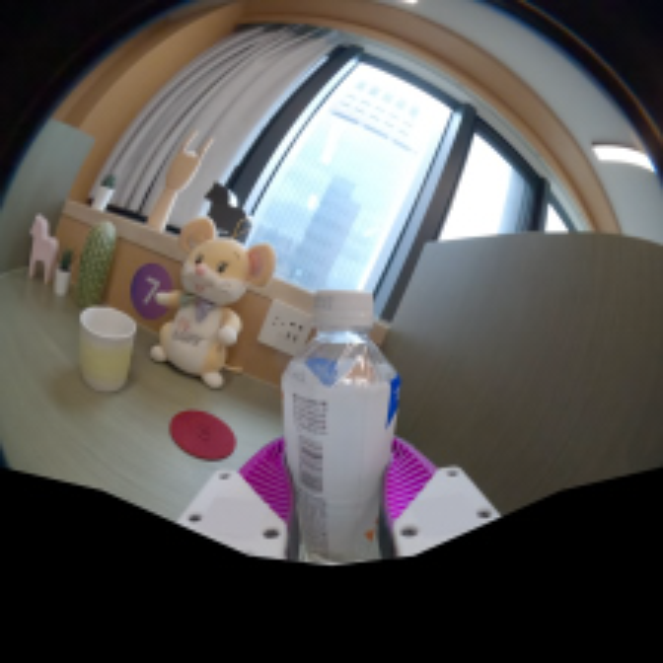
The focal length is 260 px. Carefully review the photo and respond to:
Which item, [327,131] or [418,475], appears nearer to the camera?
[418,475]

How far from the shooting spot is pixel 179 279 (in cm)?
44.3

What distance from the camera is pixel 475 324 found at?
287 millimetres

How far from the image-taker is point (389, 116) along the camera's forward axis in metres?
0.989

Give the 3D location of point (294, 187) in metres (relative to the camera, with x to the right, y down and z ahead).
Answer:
(-0.169, -0.636, 1.024)

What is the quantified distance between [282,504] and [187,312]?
381 millimetres

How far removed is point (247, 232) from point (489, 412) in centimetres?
55.5

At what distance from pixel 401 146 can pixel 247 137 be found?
79.1cm

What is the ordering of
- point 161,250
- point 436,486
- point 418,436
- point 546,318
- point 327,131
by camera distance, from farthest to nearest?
1. point 327,131
2. point 161,250
3. point 418,436
4. point 546,318
5. point 436,486

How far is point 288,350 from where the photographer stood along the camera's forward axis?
0.502m

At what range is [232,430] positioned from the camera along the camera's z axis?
0.318 meters

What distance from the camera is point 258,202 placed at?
1008mm

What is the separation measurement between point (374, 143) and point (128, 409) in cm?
137.6

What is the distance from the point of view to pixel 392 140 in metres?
1.032

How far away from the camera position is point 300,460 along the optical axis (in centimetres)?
10.2

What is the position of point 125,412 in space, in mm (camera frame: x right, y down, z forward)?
(-255, 102, 228)

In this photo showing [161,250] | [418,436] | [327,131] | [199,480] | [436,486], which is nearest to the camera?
[436,486]

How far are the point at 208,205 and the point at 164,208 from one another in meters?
0.269

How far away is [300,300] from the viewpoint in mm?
492

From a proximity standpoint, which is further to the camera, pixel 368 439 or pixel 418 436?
pixel 418 436

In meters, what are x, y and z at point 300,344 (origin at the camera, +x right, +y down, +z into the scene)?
(-0.062, 0.028, 0.503)

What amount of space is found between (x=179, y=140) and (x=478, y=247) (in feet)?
3.148
